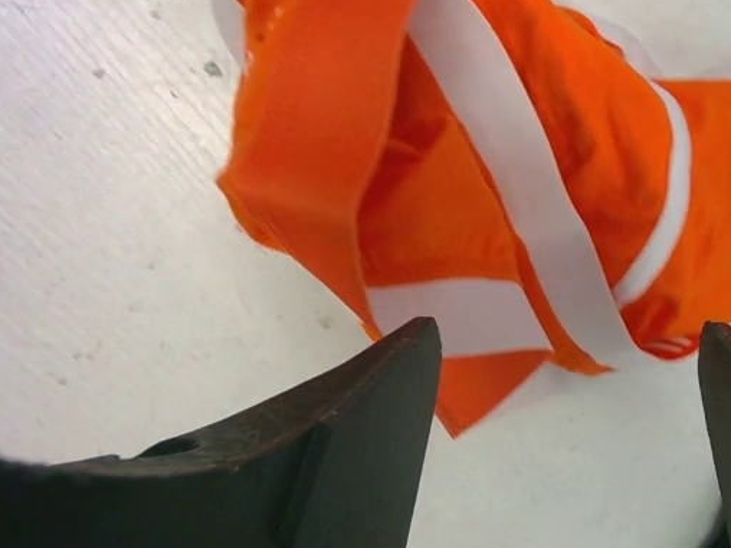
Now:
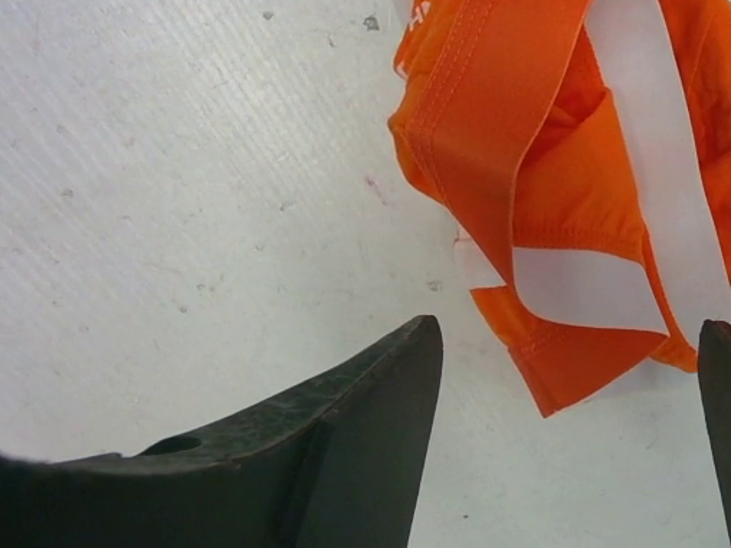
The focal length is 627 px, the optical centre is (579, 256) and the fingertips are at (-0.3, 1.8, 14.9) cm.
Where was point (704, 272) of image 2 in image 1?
[583, 281]
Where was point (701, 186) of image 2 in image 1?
[567, 196]
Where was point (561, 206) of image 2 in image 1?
[422, 238]
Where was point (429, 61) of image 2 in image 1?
[251, 113]
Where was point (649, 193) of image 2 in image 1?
[516, 210]
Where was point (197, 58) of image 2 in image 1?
[30, 125]
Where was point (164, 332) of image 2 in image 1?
[46, 408]
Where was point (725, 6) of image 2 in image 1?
[560, 16]
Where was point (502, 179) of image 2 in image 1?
[342, 225]
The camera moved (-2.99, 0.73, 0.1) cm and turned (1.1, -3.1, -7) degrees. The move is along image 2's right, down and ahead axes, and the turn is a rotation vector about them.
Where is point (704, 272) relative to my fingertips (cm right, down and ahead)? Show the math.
In image 1: (583, 281)
Lens distortion: small
Without the rotation = (583, 281) rotated by (-1.1, 3.1, 7) degrees = (613, 295)
Shift in x = 613 - 704 = -91 px
Pixels from centre = 613 - 579 = 34 px
Depth = (focal length * move right - pixels from centre * move ahead) / shift = (627 * (-2.99) - 34 * 0.1) / (-91) = (-1874.73 - 3.4) / (-91) = -1878.13 / (-91) = 20.6 cm
Right of the camera = (x - centre x) * depth / focal length = (704 - 579) * 20.6 / 627 = 4.1 cm
Down from the camera = (y - centre y) * depth / focal length = (272 - 256) * 20.6 / 627 = 0.5 cm
From the fingertips = (right, down, depth) - fingertips = (4.1, 0.5, 20.6) - (-0.3, 1.8, 14.9) = (4.4, -1.3, 5.7) cm
If I closed now, would that point be between the fingertips? no
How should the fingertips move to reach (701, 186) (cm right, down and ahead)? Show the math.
In image 1: (567, 196)
Lens distortion: small
Without the rotation = (567, 196) rotated by (-1.1, 3.1, 7) degrees = (608, 209)
Shift in x = 608 - 701 = -93 px
Pixels from centre = 608 - 579 = 29 px
Depth = (focal length * move right - pixels from centre * move ahead) / shift = (627 * (-2.99) - 29 * 0.1) / (-93) = (-1874.73 - 2.9) / (-93) = -1877.63 / (-93) = 20.2 cm
Right of the camera = (x - centre x) * depth / focal length = (701 - 579) * 20.2 / 627 = 3.9 cm
Down from the camera = (y - centre y) * depth / focal length = (186 - 256) * 20.2 / 627 = -2.3 cm
From the fingertips = (right, down, depth) - fingertips = (3.9, -2.3, 20.2) - (-0.3, 1.8, 14.9) = (4.2, -4.1, 5.3) cm
If I closed now, would that point be between the fingertips? no
